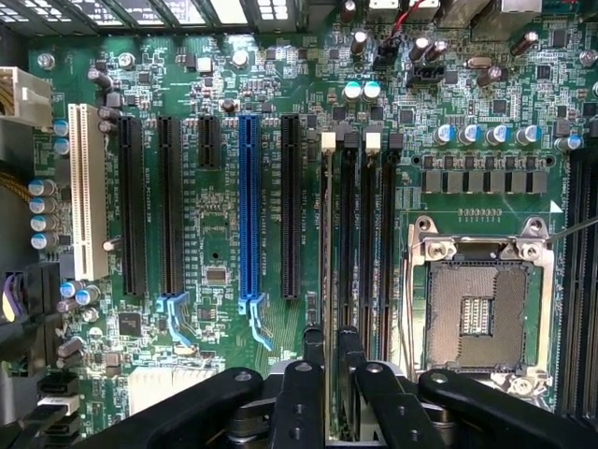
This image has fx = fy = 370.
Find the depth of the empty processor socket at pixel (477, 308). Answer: It's roughly 18.8 cm from the lens.
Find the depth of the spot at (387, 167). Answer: It's roughly 18.1 cm from the lens.
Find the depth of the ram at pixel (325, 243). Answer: It's roughly 18.8 cm from the lens.
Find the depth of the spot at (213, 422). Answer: It's roughly 8.9 cm from the lens.
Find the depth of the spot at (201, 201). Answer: It's roughly 19.1 cm from the lens.
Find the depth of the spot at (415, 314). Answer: It's roughly 19.0 cm from the lens.
